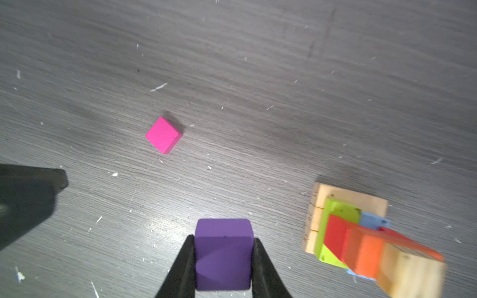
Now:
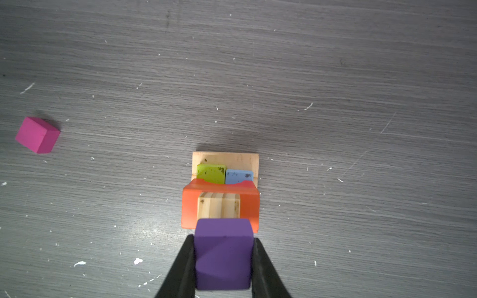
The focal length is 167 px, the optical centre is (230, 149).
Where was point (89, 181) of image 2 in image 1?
[201, 189]
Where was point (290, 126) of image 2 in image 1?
[414, 176]
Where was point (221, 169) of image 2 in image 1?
[358, 210]
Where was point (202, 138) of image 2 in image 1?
[323, 170]
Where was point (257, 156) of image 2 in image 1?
[385, 201]
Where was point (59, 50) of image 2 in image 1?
[198, 57]
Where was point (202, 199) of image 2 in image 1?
[405, 254]
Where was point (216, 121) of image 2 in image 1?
[341, 156]
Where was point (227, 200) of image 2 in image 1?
[431, 260]
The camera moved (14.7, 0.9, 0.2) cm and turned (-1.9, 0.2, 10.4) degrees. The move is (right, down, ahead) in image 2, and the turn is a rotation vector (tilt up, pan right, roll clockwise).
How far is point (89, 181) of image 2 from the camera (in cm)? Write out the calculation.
In image 1: (201, 189)
Lens distortion: small
Without the rotation = (201, 189) rotated by (1.9, -0.2, -10.4) degrees = (208, 188)
Shift in x = 208 - 89 = 119 px
Pixels from centre = 208 - 230 = -22 px
Depth = (focal length * move right - pixels from centre * move ahead) / shift = (167 * 14.7 - (-22) * 0.2) / 119 = (2454.9 - (-4.4)) / 119 = 2459.3 / 119 = 20.7 cm
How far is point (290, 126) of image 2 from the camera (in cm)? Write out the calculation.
In image 1: (414, 176)
Lens distortion: small
Without the rotation = (414, 176) rotated by (1.9, -0.2, -10.4) degrees = (414, 137)
Shift in x = 414 - 290 = 124 px
Pixels from centre = 414 - 230 = 184 px
Depth = (focal length * move right - pixels from centre * move ahead) / shift = (167 * 14.7 - 184 * 0.2) / 124 = (2454.9 - 36.8) / 124 = 2418.1 / 124 = 19.5 cm
